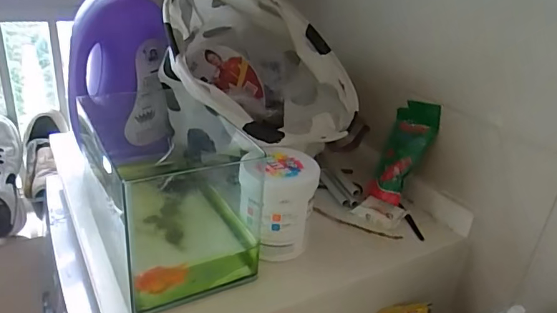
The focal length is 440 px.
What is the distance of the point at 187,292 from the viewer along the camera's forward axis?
1.927 feet

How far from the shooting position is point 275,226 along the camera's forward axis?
65.7cm

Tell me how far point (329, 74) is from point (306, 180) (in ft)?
1.059

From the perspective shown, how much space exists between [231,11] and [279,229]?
0.478 metres

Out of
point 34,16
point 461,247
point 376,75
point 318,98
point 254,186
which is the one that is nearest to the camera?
point 254,186

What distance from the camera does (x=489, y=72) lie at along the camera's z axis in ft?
4.196

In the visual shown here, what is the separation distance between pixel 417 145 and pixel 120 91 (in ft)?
1.899

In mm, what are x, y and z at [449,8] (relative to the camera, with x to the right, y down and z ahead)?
(444, -386, 1154)

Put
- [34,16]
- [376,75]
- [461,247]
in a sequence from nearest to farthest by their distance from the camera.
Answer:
1. [461,247]
2. [34,16]
3. [376,75]

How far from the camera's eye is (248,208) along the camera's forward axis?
2.156 feet

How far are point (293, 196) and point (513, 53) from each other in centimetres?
93.2

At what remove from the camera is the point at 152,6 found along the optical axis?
855mm

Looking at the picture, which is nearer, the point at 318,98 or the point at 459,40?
the point at 318,98

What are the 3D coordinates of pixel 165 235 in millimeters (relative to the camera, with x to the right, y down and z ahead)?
(-169, 119, 667)

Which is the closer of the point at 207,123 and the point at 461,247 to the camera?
the point at 461,247

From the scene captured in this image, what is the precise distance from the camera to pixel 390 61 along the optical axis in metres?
1.319

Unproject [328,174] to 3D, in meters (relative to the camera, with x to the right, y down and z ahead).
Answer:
(0.102, 0.037, 0.907)

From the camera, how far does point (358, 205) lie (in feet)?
2.724

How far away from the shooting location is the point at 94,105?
2.843 ft

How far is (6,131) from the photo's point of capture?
42.47 inches

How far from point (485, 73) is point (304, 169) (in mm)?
866

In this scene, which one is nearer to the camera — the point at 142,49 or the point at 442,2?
the point at 142,49

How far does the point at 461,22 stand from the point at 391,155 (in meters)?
0.544
